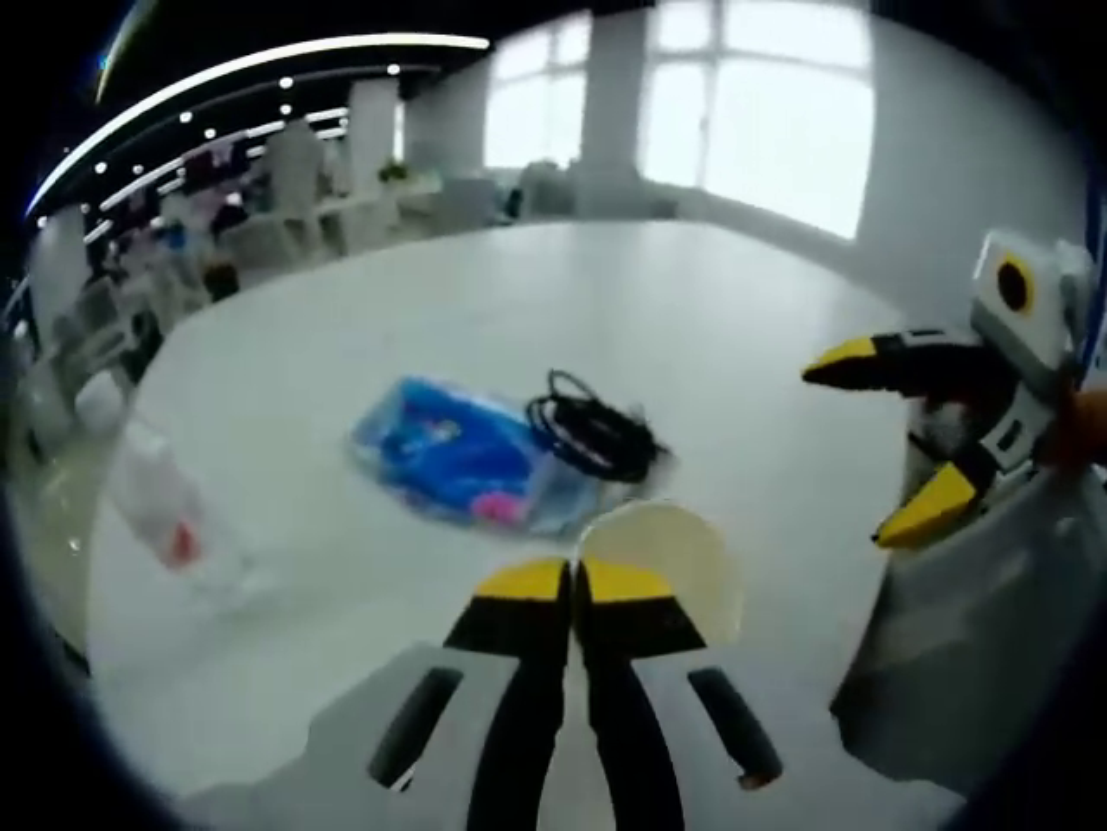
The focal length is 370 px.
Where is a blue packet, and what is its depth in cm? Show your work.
Location: (459, 454)
Opposite edges: (463, 521), (501, 403)
Size in pixels = √((501 − 463)² + (521 − 403)²) = 124 px
True size ≈ 9.1 cm
Depth = focal length × true size ÷ size in pixels = 370 × 9.1 ÷ 124 = 27.2 cm
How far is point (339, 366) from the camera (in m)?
0.388
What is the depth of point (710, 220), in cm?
222.6
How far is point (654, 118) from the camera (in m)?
2.143
